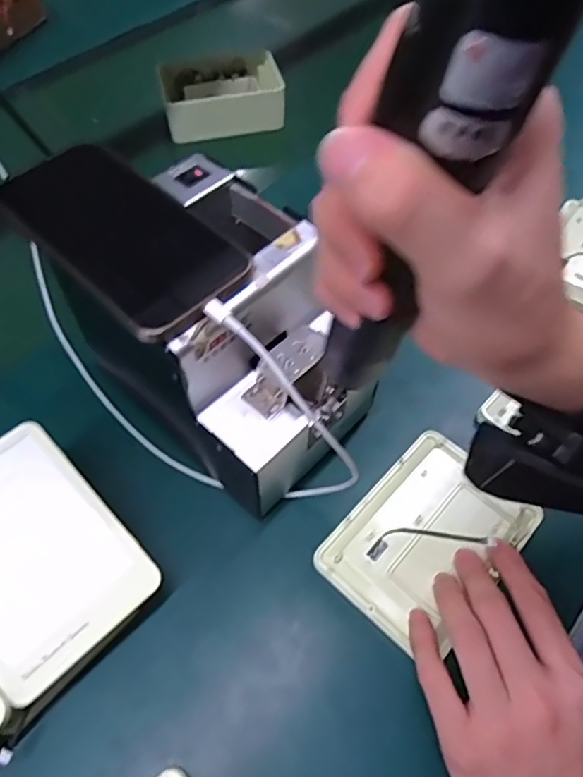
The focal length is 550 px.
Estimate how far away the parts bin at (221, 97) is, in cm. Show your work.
Edge pixels: (164, 105), (285, 88)
Real size: about 15.1 cm
Size in the image = sqrt((285 - 164)^2 + (105 - 88)^2) = 122 px
Distance from the camera = focal length * real size / size in the image = 550 * 15.1 / 122 = 68.1 cm
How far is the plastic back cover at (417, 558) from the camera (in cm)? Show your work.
Edge pixels: (464, 450), (350, 602)
Real size: about 12.6 cm
Size in the image = sqrt((464 - 350)^2 + (602 - 450)^2) = 190 px
Distance from the camera = focal length * real size / size in the image = 550 * 12.6 / 190 = 36.5 cm
